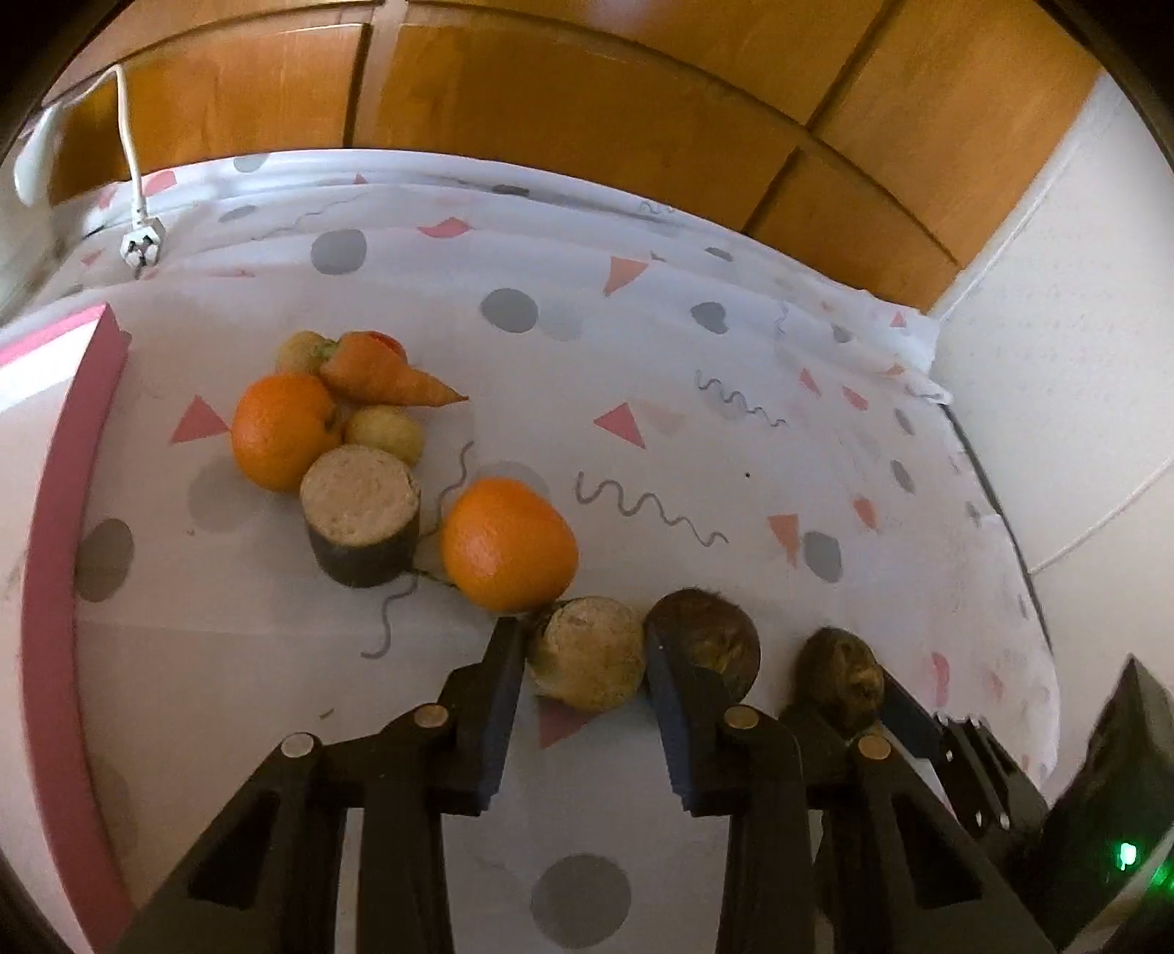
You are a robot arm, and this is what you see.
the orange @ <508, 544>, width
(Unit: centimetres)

~4.1 cm.

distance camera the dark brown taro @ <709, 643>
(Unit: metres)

~0.130 m.

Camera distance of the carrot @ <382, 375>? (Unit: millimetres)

~130 mm.

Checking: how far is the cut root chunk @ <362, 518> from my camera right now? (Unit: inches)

~4.3 in.

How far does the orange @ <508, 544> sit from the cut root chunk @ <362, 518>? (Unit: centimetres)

~4.0 cm.

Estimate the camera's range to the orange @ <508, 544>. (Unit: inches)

~4.5 in.

